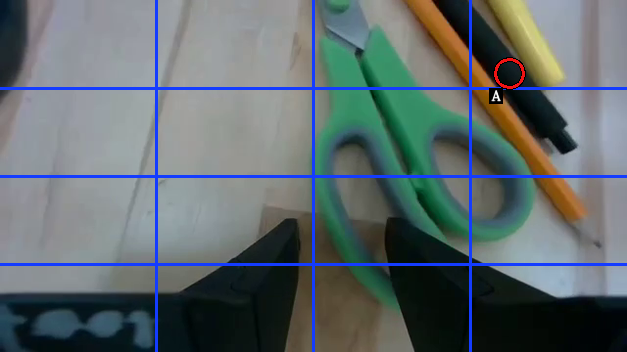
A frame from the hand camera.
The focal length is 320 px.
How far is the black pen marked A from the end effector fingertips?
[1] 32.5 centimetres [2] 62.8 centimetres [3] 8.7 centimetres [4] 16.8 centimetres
[3]
